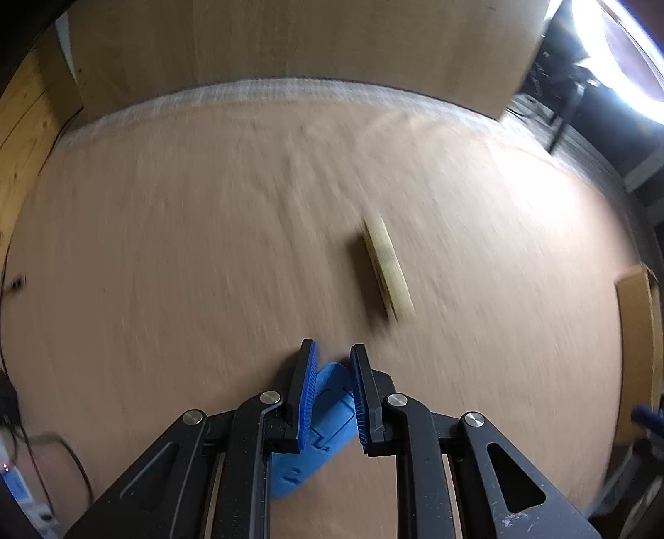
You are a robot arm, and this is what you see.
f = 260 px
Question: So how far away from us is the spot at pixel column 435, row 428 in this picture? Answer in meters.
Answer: 0.064

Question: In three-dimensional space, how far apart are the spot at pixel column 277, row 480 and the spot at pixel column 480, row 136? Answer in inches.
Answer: 14.5

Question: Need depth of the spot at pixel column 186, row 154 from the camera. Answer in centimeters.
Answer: 17.2

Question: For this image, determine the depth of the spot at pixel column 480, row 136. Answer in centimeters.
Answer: 23.4

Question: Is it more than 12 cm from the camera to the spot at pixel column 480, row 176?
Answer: yes

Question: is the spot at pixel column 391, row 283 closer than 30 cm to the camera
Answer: yes

